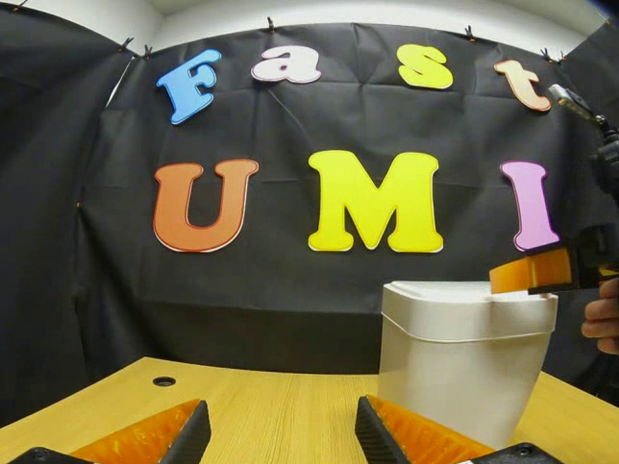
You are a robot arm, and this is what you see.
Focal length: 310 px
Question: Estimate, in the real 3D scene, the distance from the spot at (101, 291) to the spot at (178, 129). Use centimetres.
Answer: 58.0

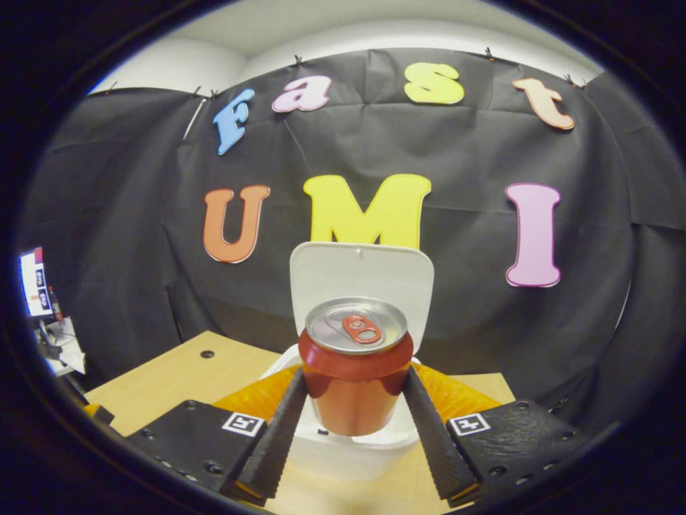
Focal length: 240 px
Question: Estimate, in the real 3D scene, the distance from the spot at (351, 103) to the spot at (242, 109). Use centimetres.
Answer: 49.5

